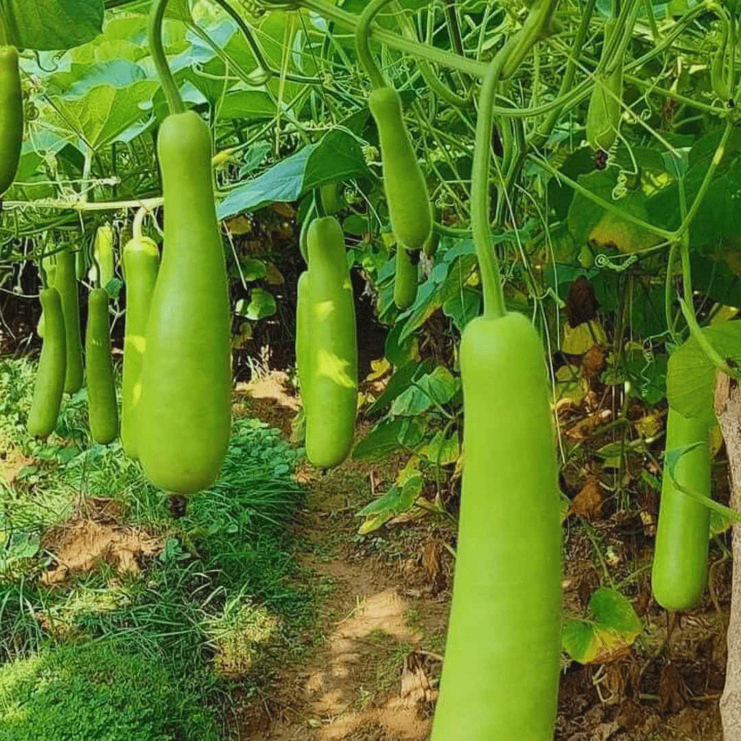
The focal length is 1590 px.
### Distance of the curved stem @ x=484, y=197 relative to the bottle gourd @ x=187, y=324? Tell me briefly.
I get 0.3m.

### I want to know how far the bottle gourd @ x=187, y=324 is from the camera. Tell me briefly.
The depth is 1.4m.

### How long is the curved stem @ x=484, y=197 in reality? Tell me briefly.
My estimate is 0.2m.

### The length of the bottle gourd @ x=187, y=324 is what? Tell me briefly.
I make the bottle gourd @ x=187, y=324 about 0.3m.

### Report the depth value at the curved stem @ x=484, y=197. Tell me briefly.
I'd estimate 1.3m.

